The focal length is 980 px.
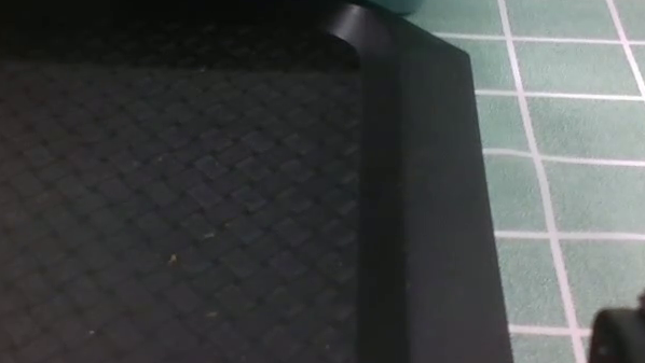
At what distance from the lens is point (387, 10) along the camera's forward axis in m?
0.390

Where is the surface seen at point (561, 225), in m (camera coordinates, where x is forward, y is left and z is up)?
(0.328, -0.080, -0.015)

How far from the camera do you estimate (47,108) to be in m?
0.365

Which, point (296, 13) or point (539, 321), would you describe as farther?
point (296, 13)

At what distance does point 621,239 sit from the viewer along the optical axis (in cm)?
32.5

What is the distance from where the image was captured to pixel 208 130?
0.358 metres

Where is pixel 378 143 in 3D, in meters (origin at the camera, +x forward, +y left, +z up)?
(0.343, -0.020, 0.013)

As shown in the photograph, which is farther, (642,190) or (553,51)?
(553,51)

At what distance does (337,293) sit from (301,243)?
0.077 feet

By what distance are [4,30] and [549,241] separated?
0.774ft

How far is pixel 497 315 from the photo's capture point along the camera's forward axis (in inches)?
10.50

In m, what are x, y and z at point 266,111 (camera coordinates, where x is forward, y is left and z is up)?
(0.367, 0.021, 0.026)

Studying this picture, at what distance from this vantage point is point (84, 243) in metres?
0.314

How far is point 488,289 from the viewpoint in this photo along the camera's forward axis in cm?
27.3

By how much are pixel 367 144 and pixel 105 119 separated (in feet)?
0.320

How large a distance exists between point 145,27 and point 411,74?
124mm

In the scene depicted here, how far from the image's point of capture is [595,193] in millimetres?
341

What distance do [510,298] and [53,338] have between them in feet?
0.447

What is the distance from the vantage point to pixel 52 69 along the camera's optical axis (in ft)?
1.260

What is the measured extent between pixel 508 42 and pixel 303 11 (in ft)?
0.289

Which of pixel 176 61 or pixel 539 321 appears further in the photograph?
pixel 176 61
